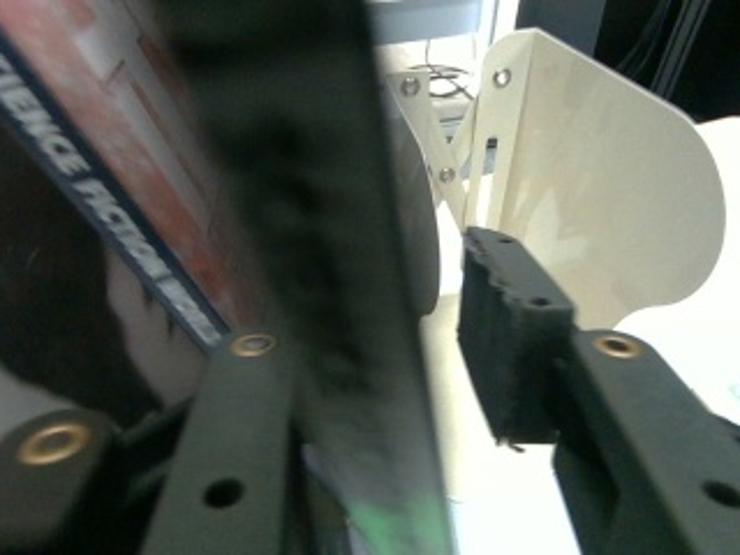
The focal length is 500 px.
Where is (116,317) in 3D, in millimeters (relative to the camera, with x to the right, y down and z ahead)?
(-66, 11, 131)

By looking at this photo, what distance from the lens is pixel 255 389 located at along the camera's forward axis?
0.070m

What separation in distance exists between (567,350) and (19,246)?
0.114 m

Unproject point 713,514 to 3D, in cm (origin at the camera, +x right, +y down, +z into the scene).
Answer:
(3.3, 2.3, 4.8)

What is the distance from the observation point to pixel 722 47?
1.361m

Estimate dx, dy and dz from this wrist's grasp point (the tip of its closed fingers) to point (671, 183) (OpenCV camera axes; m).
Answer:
(0.096, -0.035, 0.064)

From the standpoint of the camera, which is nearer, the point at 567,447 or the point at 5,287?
the point at 567,447

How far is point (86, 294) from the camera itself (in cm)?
12.3

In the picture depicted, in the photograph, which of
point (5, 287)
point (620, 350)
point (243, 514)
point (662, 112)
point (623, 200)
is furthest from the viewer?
point (623, 200)

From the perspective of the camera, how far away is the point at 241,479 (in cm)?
5.4

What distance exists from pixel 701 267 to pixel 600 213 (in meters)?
0.054

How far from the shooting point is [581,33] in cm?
170.6

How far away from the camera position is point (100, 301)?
127 millimetres

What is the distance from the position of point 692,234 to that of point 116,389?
0.185 metres

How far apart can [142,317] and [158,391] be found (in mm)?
21

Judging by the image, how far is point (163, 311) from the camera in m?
0.151

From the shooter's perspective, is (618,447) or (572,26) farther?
(572,26)

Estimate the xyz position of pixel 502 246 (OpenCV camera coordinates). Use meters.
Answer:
(0.027, -0.006, 0.100)

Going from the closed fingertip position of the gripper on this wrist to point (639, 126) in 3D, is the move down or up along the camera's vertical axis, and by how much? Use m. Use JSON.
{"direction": "up", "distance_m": 0.058}

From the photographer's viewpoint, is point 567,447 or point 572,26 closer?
point 567,447

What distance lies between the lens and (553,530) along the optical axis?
0.231 metres

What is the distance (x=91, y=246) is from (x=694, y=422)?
137mm

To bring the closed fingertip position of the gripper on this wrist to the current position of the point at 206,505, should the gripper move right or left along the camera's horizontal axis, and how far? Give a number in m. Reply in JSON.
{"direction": "left", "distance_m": 0.028}

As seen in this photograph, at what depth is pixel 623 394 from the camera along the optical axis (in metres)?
0.064

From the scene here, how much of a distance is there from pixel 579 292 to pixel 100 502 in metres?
0.229

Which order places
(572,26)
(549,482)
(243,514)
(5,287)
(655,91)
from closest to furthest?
(243,514)
(5,287)
(549,482)
(655,91)
(572,26)

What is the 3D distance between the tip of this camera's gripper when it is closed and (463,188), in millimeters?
194
